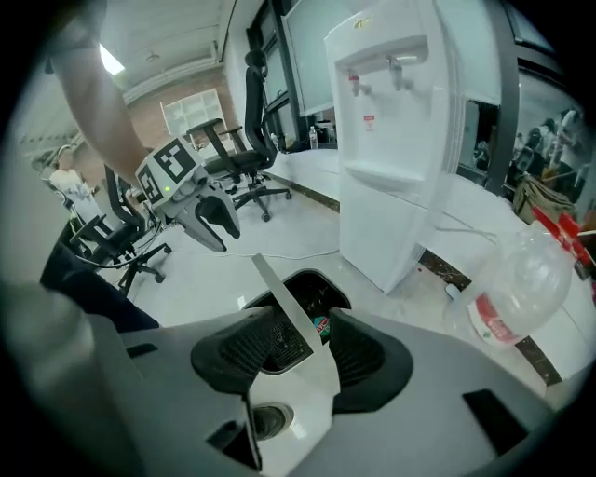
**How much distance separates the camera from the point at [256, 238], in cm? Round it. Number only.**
93

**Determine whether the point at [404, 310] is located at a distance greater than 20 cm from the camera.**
yes

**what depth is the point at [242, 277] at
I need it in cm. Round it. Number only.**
70

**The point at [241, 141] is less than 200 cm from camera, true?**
yes

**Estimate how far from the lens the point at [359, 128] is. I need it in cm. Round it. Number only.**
31

